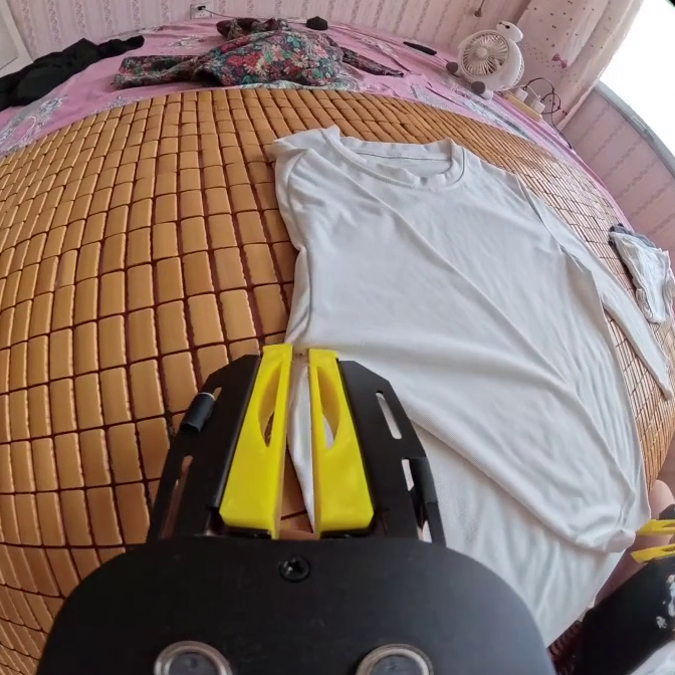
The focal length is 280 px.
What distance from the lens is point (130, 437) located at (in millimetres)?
158

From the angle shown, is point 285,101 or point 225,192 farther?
point 285,101

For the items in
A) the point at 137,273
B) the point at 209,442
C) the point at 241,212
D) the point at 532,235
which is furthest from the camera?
the point at 532,235

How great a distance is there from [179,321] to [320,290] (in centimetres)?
11.7

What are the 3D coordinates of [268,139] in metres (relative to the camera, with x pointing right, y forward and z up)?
(-0.086, 0.321, 0.268)

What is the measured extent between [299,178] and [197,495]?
311mm

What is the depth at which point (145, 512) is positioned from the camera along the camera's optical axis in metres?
0.140

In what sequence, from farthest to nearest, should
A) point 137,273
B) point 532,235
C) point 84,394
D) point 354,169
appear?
point 532,235, point 354,169, point 137,273, point 84,394

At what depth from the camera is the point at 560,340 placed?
0.996ft

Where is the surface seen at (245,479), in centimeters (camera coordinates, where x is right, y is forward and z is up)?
(-2.3, 6.6, -3.7)

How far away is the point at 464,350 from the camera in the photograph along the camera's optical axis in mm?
252

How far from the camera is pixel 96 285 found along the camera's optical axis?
19.0 centimetres

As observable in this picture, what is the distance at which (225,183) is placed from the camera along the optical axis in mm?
268

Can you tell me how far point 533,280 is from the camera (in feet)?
1.092

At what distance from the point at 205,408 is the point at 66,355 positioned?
0.195 m

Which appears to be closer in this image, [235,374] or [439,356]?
[235,374]

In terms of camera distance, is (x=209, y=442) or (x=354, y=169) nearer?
(x=209, y=442)

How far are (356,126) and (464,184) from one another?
194mm

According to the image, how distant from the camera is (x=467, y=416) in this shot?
0.227 m

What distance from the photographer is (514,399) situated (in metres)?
0.247

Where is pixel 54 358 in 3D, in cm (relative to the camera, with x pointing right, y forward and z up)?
(-23.1, 15.8, -1.5)

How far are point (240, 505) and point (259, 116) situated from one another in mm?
484

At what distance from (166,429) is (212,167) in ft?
0.939
